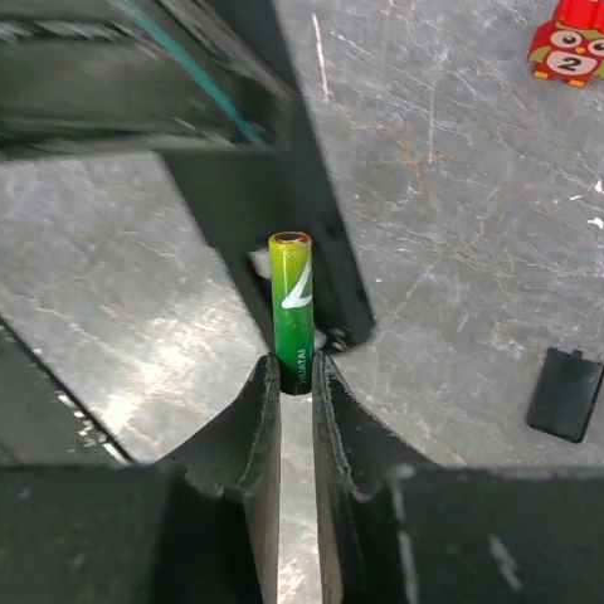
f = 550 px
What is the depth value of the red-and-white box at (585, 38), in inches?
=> About 12.9 inches.
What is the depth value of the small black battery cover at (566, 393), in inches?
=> About 14.4 inches.
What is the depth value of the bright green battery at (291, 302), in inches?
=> About 5.2 inches.
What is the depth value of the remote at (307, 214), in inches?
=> About 5.6 inches.
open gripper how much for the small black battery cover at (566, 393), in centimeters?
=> About 4.0 centimeters.
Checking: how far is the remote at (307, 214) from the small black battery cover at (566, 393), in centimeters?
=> About 29.7 centimeters.
